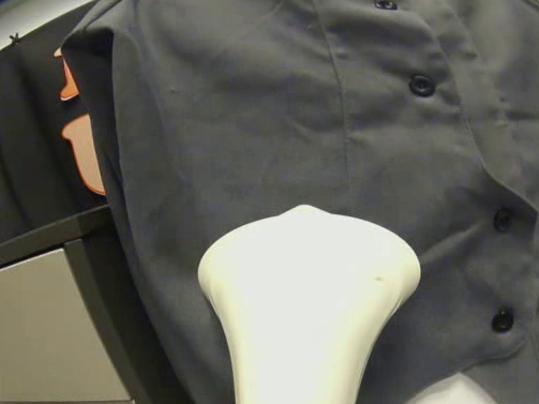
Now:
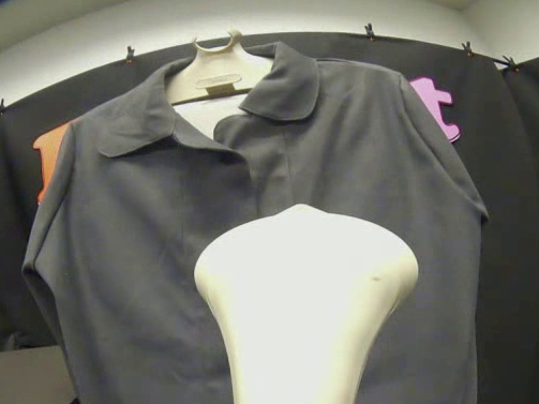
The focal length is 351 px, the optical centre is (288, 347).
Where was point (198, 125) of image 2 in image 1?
out of view
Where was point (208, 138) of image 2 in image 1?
out of view
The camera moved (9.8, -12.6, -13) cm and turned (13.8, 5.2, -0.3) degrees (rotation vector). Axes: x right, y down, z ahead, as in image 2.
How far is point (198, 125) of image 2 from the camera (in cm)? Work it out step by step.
Same point in image 1: out of view, so can't triangulate
Estimated depth: about 26.6 cm
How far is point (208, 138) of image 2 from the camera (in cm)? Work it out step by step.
Same point in image 1: out of view, so can't triangulate
Estimated depth: about 26.3 cm
